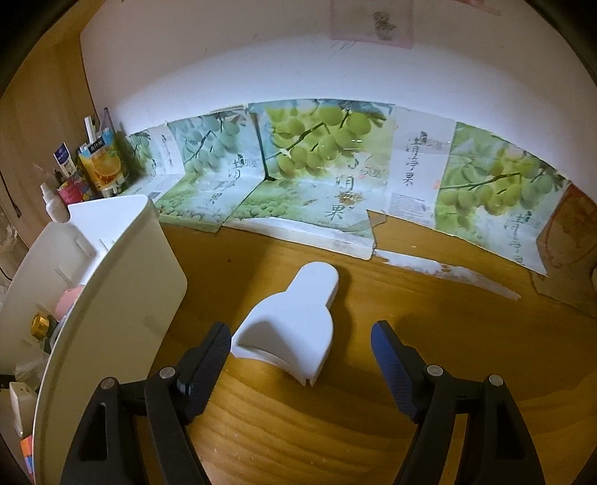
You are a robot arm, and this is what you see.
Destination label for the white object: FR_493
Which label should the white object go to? FR_493
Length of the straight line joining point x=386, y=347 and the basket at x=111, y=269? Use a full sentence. The distance of point x=386, y=347 from the basket at x=111, y=269 is about 14.9 centimetres.
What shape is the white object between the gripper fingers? Fan-like with a short rounded handle
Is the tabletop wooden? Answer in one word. Yes
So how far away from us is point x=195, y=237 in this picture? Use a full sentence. The distance between the camera and point x=195, y=237 comes out to 22.8 centimetres.
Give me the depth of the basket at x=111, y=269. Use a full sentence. The basket at x=111, y=269 lies at roughly 9.8 centimetres from the camera.
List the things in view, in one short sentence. A white scoop-like object, a white bin of small items, a holder with pens, grape-printed paper, a brown surface and black gripper fingers.
